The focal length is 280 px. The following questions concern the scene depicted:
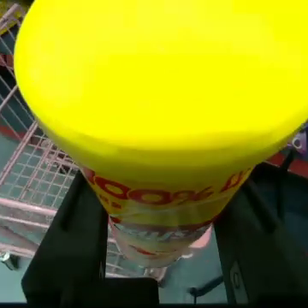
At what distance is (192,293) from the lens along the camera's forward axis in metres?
0.98

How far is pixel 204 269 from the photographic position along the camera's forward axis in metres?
1.03

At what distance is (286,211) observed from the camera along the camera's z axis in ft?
3.56

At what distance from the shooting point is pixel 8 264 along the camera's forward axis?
0.91 metres

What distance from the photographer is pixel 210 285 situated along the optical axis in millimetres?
994

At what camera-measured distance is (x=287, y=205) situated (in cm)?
109.6

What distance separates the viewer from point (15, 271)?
965 mm

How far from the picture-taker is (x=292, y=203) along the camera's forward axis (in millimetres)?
1103

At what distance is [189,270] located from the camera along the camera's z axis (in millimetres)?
1023
